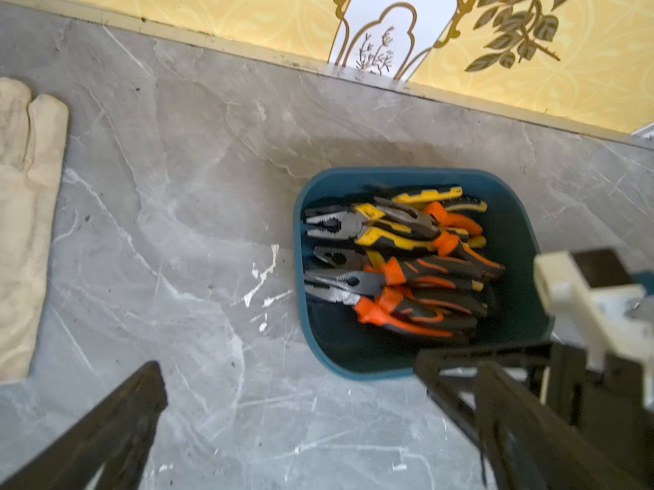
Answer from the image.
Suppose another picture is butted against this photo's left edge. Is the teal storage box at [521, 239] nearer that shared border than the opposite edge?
no
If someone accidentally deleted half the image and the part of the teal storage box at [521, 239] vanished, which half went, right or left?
right
